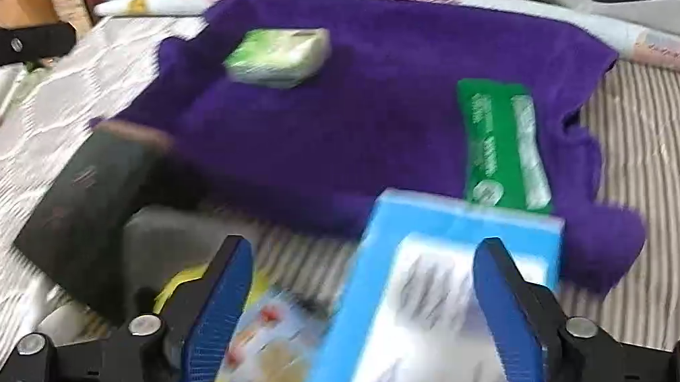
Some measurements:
### Trimming a strip off just one side edge, which side, left or right, would you crop to cut out the light green tissue pack but keep the dark green flat packet seen at x=500, y=144?
left

### Of the dark green flat packet seen at x=500, y=144 or the light green tissue pack, which one would someone be wrong to call the one on the left in this photo?
the dark green flat packet

### After turning the picture upside down, would the dark green flat packet seen at x=500, y=144 end up nearer the top edge than the light green tissue pack?
yes

